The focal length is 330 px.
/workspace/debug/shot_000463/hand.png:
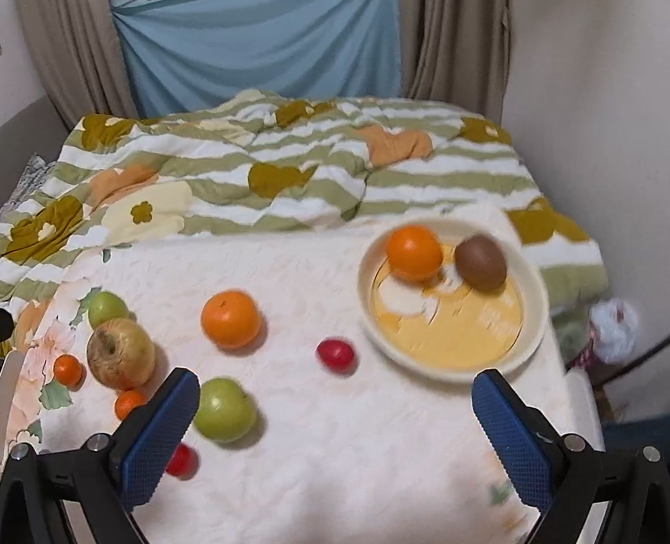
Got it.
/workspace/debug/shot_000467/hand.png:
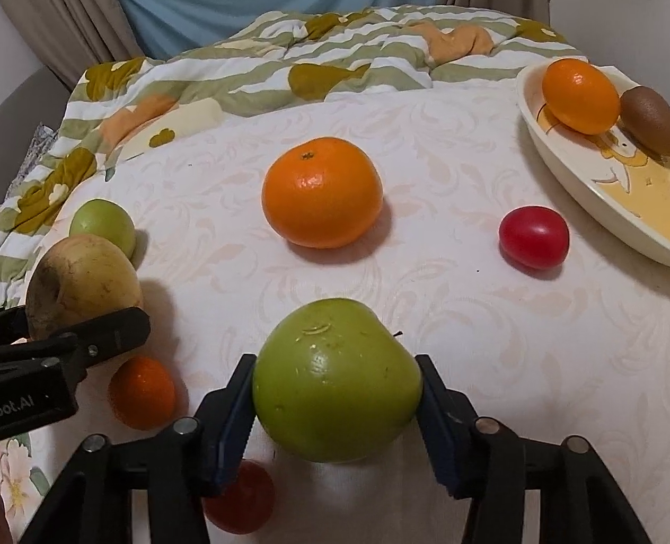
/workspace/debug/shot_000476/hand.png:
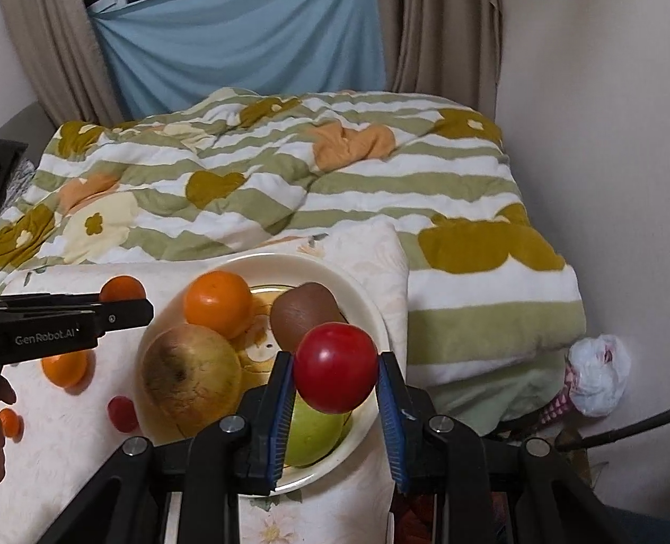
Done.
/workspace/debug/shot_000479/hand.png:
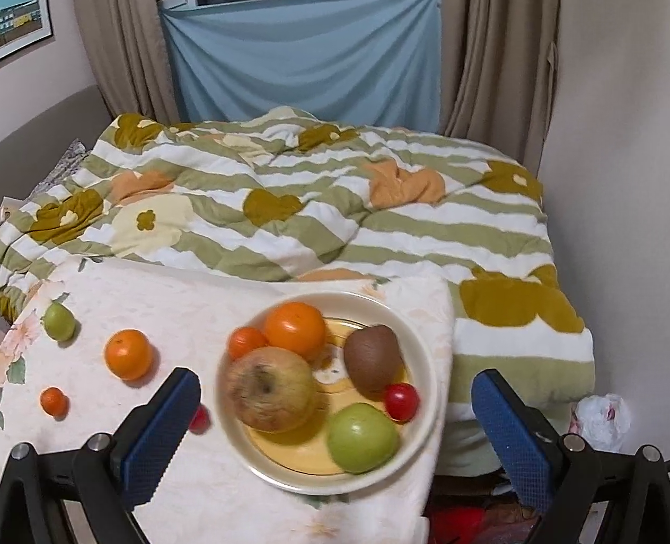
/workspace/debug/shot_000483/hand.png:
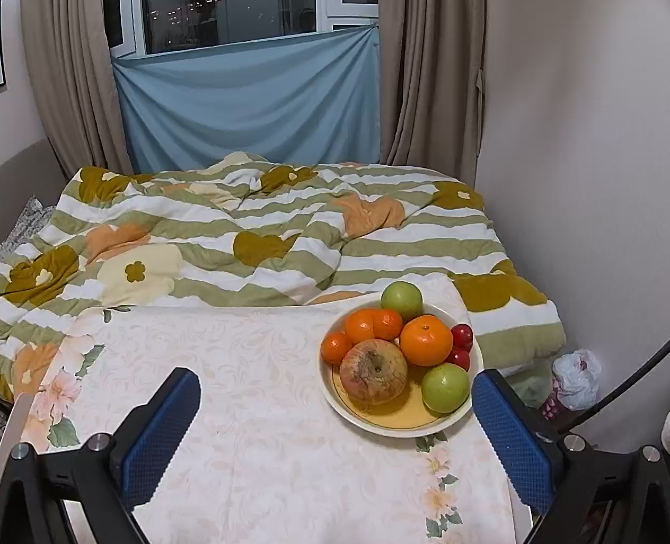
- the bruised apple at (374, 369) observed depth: 31.8 centimetres.
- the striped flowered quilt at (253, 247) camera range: 84.0 centimetres.
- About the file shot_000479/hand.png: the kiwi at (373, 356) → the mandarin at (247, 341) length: 11.2 centimetres.
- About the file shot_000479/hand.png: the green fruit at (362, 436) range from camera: 21.3 centimetres.
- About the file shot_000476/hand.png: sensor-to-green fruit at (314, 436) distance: 16.9 centimetres.
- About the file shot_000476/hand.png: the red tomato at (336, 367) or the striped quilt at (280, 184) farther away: The striped quilt.
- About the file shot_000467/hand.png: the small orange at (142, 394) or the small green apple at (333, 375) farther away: The small orange.
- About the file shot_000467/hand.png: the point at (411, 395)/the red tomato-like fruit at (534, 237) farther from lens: The red tomato-like fruit at (534, 237).
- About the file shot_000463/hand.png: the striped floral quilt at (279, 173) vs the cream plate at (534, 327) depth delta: 50.0 centimetres.
